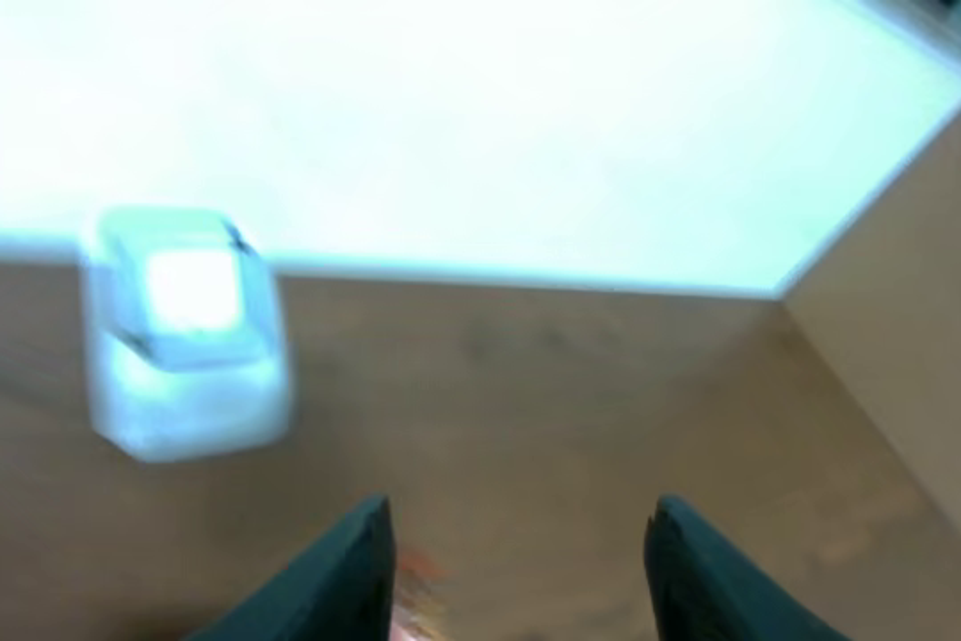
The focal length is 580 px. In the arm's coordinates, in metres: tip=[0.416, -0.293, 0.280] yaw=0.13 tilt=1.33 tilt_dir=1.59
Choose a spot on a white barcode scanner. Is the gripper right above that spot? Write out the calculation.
White barcode scanner: at (185, 337)
Going straight down, the gripper lands: below the image
Offset right in the image: about -0.112 m
Offset up in the image: about 0.189 m
Image right, in the arm's axes = (cos(yaw), sin(yaw)) = (cos(0.13), sin(0.13)) = (0.992, 0.130)
Image up, in the arm's axes = (-sin(yaw), cos(yaw)) = (-0.130, 0.992)
Move = offset right * image right + offset up * image up = -0.112 * (0.992, 0.130) + 0.189 * (-0.130, 0.992) = (-0.136, 0.173) m
New position = tip + move = (0.416, -0.293) + (-0.136, 0.173) = (0.280, -0.120) m
Distance to move = sqrt((-0.136)^2 + 0.173^2) = 0.220 m
Lined up (within 0.02 m)? 0.220 >= 0.02, so no
